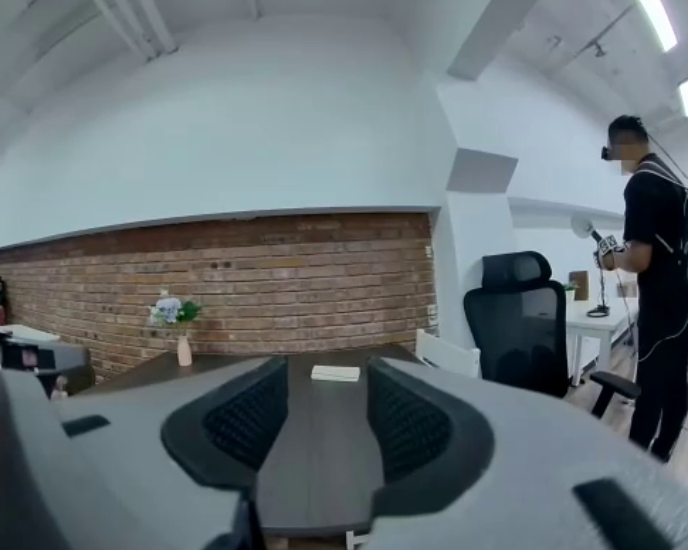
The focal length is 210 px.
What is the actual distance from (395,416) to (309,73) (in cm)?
145.6

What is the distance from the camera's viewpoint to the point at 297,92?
0.88 meters

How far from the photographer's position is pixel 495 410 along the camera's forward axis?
0.188 feet

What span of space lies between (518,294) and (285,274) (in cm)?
107.7

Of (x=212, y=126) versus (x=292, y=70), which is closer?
(x=212, y=126)

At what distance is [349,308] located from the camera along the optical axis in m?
1.04

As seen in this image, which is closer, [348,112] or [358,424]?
[358,424]

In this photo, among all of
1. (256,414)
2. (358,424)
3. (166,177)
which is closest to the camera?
(256,414)

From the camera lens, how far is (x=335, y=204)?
90.1 centimetres

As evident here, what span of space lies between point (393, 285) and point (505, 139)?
0.94m

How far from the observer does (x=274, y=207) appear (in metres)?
0.86

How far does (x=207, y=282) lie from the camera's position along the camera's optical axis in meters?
0.94

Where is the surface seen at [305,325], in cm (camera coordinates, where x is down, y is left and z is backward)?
(24.2, 18.0, -100.4)

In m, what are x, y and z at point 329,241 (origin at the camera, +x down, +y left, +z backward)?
(-0.162, 0.068, -1.032)

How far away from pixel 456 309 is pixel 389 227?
20.19 inches

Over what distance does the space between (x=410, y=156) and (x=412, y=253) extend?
0.49 metres

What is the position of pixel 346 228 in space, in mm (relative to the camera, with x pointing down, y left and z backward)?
(-229, -16, -1046)

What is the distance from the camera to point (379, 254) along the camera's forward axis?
1066 mm

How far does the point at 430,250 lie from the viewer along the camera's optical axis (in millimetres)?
1107

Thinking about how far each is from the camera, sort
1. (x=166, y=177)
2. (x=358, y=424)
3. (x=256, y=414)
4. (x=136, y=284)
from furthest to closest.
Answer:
1. (x=136, y=284)
2. (x=166, y=177)
3. (x=358, y=424)
4. (x=256, y=414)

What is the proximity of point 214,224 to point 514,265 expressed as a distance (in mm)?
1450

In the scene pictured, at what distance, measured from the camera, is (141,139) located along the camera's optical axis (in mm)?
749

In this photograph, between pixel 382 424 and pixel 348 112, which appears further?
pixel 348 112
